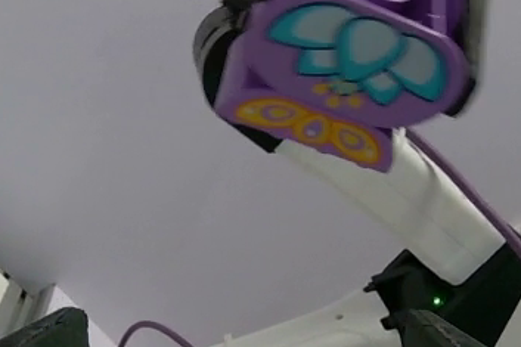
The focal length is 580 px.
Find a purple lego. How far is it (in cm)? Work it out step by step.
Pixel: (352, 46)
Opposite edges: (256, 6), (457, 99)
Apparent size = sqrt((457 - 256)^2 + (99 - 6)^2) = 221 px
Actual size: about 6.5 cm
Distance from the camera = focal length * actual size / apparent size = 580 * 6.5 / 221 = 17.1 cm
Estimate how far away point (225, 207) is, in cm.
71.4
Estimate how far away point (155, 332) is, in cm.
77.9
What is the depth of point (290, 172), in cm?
70.8
